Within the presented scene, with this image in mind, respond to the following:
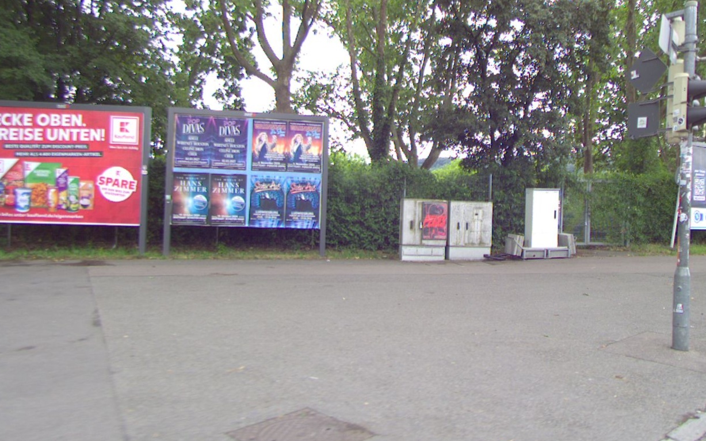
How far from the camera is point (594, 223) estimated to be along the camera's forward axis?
1738 cm

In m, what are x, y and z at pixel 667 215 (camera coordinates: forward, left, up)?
(17.58, -10.15, 0.13)

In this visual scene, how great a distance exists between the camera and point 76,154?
45.8 feet

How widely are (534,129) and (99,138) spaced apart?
431 inches

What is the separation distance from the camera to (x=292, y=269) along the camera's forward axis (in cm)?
1182

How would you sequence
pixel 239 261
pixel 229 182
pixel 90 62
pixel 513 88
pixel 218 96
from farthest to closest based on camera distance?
pixel 218 96 > pixel 90 62 > pixel 513 88 > pixel 229 182 > pixel 239 261

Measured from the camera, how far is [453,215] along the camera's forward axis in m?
14.0

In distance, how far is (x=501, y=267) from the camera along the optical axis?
1234 cm

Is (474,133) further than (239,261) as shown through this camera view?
Yes

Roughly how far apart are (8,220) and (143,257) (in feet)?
10.3

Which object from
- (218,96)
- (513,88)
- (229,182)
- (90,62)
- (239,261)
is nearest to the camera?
(239,261)

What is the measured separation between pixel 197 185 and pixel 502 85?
342 inches

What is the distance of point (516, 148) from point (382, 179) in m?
4.40

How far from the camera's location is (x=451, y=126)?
17042 millimetres

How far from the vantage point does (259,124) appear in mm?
14177

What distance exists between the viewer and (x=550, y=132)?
15290 millimetres

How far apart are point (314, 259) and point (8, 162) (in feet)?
24.0

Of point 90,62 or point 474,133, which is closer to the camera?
point 474,133

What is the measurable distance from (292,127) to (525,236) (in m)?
6.37

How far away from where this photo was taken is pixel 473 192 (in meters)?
16.2

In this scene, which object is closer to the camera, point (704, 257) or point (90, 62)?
point (704, 257)

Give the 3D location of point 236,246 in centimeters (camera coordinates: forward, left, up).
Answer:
(1548, 304, -67)

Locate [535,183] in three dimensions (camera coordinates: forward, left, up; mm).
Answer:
(15921, -5238, 1025)
